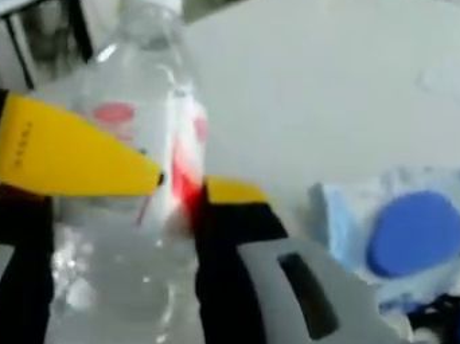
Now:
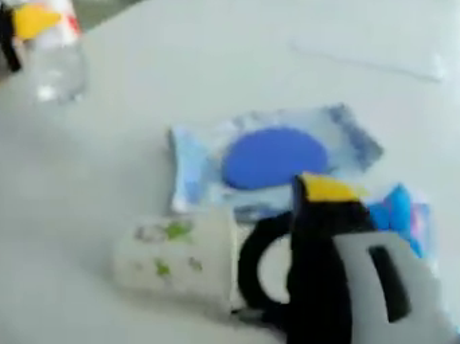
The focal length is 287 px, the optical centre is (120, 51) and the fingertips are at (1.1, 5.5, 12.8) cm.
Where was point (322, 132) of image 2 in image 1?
out of view
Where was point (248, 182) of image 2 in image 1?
[395, 267]
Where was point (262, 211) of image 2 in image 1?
[403, 305]
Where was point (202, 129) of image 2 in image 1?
[349, 187]
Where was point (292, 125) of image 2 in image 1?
[437, 190]
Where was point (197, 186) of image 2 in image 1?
[341, 271]
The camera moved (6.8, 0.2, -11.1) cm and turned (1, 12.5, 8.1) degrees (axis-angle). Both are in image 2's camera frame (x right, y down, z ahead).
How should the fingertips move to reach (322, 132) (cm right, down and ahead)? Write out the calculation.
Match in image 1: out of view, so can't triangulate
Depth ≈ 24.2 cm
Right of the camera ≈ 21.5 cm
Down from the camera ≈ 8.6 cm
From the fingertips = (right, down, depth) - fingertips = (21.5, 8.6, 24.2) - (1.1, 5.5, 12.8) = (20.4, 3.1, 11.4) cm
Between the fingers? no
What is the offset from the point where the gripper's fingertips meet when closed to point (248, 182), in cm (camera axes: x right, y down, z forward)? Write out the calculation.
Match in image 1: (395, 267)
Lens distortion: too large to triangulate
Depth ≈ 22.4 cm
Right of the camera ≈ 11.7 cm
Down from the camera ≈ 11.9 cm
From the fingertips = (right, down, depth) - fingertips = (11.7, 11.9, 22.4) - (1.1, 5.5, 12.8) = (10.6, 6.4, 9.6) cm
Between the fingers? no
